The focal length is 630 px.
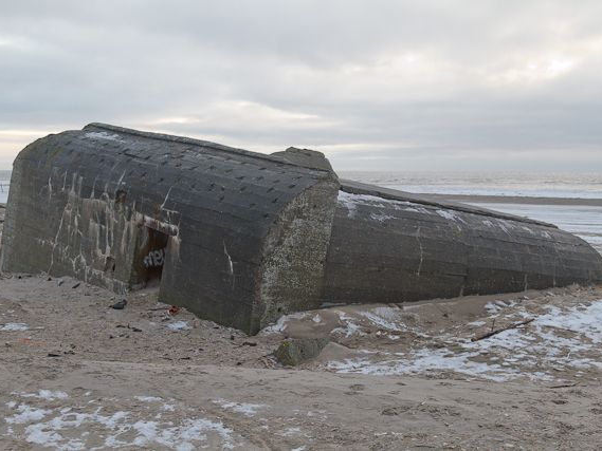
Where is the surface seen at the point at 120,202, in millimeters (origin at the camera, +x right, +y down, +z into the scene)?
(-2172, -279, 7611)

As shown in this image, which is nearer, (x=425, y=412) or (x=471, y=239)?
(x=425, y=412)

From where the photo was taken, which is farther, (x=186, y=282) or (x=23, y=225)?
(x=23, y=225)

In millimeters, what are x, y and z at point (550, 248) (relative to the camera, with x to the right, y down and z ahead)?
(3449, 322, 8761)

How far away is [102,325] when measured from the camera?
6518mm

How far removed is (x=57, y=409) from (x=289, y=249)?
2947 millimetres

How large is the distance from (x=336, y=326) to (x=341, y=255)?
30.7 inches

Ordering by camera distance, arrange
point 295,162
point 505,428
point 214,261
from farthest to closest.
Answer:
point 295,162 > point 214,261 > point 505,428

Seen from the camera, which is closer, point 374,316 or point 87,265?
point 374,316

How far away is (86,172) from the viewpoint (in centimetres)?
824

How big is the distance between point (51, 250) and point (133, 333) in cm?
284

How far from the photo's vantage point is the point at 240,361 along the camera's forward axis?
5480 millimetres

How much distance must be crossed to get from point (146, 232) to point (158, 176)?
0.68 metres

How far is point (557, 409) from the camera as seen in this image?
4.09 metres

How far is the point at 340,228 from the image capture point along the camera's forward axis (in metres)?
6.68

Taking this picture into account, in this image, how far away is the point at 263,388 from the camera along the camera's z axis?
13.9 feet

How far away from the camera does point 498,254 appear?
7.93 metres

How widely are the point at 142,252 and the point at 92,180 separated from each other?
1347 mm

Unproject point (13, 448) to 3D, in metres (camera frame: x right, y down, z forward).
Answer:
(-1.48, 1.15, 3.27)

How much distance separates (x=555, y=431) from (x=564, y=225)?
66.5 feet

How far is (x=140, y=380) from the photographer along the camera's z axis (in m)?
4.25

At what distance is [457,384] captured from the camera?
4.62m

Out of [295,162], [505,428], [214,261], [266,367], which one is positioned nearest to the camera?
[505,428]
